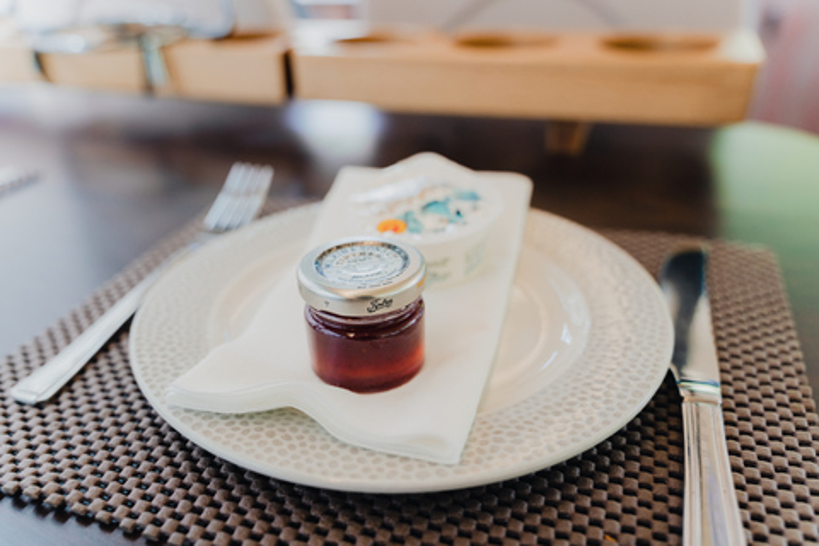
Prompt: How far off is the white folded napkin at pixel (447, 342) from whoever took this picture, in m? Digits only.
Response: 0.342

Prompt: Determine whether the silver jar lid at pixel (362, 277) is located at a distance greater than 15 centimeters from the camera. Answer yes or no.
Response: yes

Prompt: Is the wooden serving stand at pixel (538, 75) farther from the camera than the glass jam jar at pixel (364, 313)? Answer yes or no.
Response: yes

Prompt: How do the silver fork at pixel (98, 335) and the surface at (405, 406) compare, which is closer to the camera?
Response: surface at (405, 406)

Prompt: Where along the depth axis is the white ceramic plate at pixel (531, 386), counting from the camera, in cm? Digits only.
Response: 32.5

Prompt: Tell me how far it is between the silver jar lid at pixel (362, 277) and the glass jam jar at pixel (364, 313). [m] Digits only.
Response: 0.014

